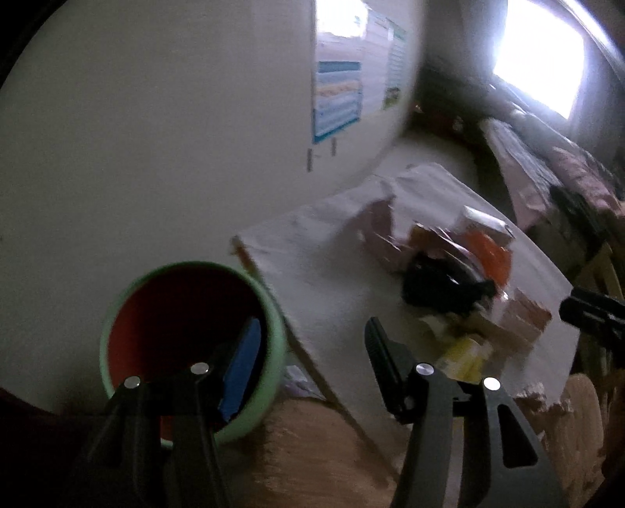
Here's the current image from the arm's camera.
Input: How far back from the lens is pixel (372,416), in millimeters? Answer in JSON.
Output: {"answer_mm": 200}
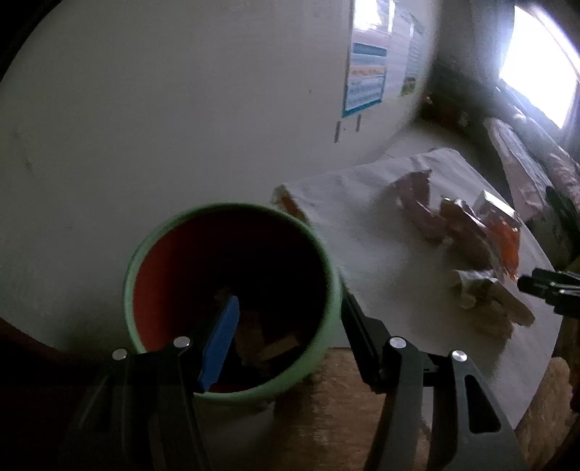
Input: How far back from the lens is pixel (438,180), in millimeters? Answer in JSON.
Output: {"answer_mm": 372}
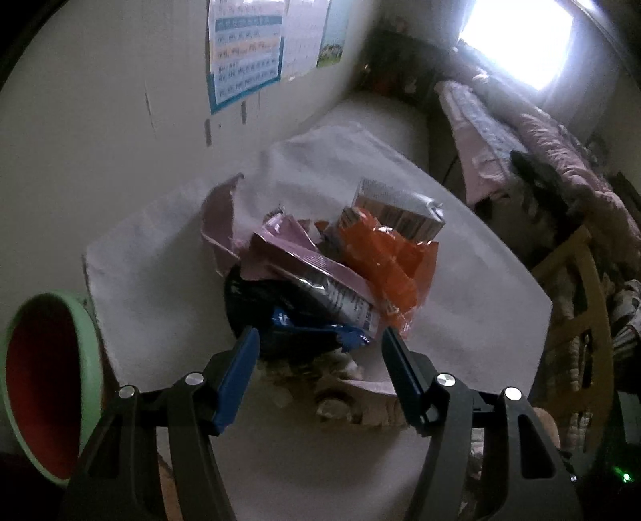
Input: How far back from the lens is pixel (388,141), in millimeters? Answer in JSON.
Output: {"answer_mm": 1295}
